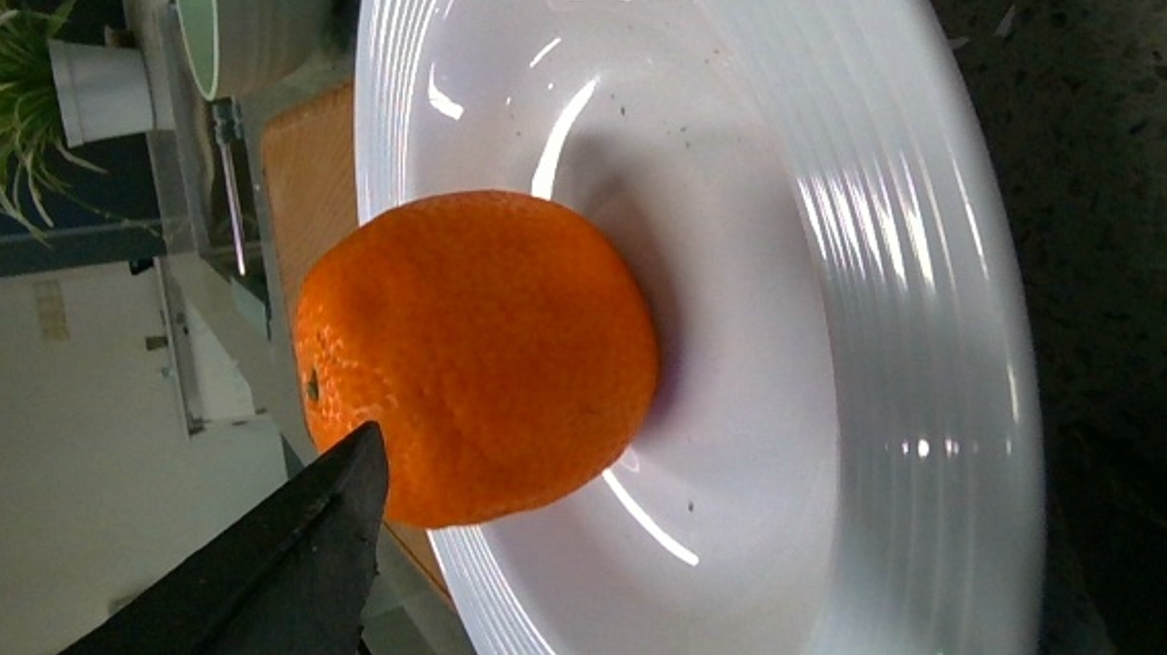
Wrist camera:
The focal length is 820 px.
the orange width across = 6.8 centimetres
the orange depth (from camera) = 14.7 centimetres
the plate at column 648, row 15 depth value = 15.2 centimetres
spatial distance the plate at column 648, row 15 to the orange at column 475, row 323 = 6.5 centimetres
